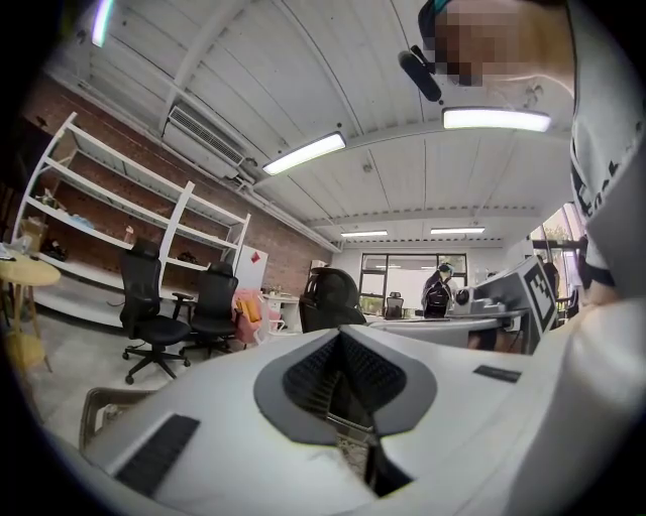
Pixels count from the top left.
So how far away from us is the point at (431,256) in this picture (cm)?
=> 406.2
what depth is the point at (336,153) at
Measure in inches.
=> 67.1
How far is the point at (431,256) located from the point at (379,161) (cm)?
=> 348.7
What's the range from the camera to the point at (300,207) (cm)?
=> 332.3
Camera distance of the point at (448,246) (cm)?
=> 372.7
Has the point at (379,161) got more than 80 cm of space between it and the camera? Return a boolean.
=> True
